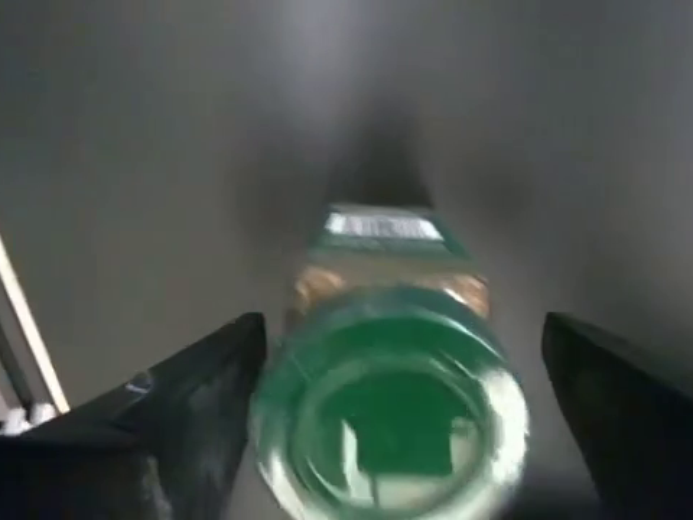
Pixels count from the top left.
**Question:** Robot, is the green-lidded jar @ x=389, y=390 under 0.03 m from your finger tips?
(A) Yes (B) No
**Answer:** B

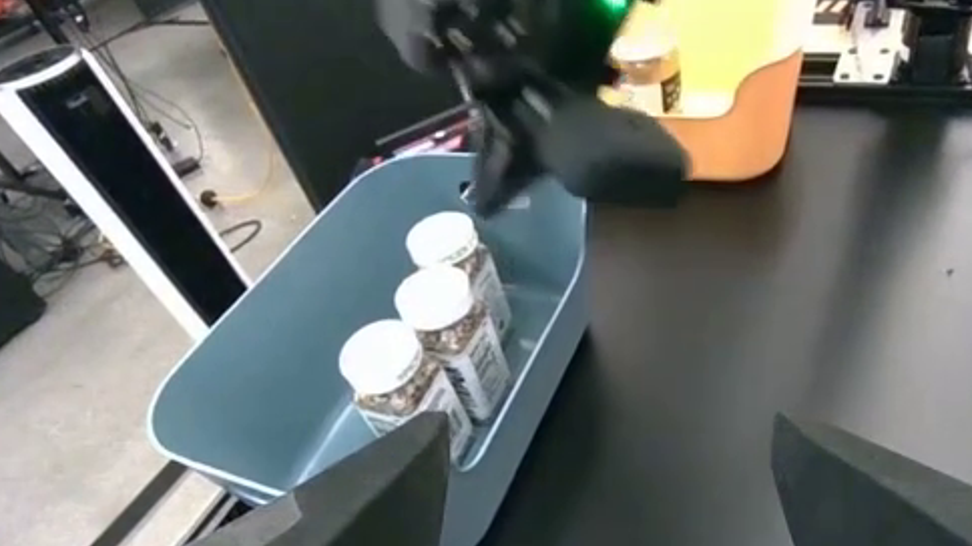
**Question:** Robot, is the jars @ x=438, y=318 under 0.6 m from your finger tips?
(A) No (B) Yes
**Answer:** B

